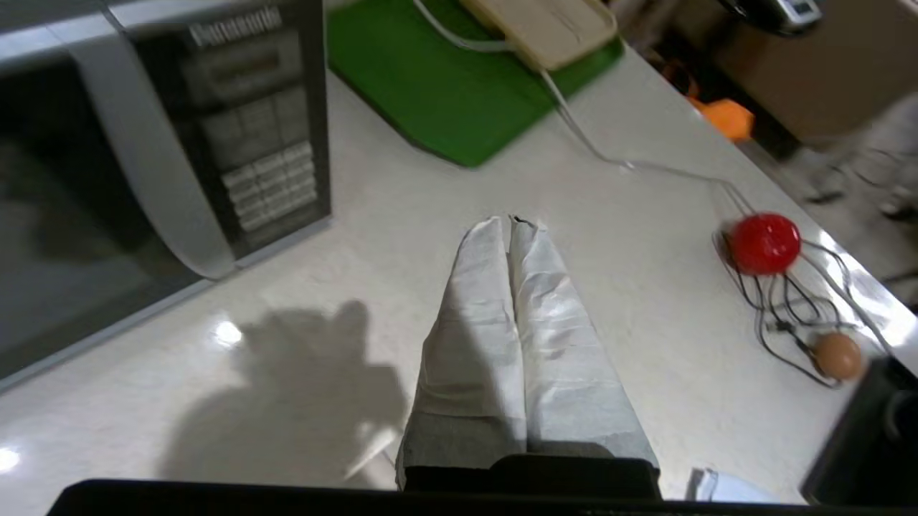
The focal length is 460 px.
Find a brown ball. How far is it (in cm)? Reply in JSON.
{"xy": [835, 355], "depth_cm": 53.6}
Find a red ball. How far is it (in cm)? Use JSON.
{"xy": [763, 243], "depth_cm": 53.6}
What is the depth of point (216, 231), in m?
0.309
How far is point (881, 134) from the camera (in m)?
1.990
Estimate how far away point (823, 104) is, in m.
1.652
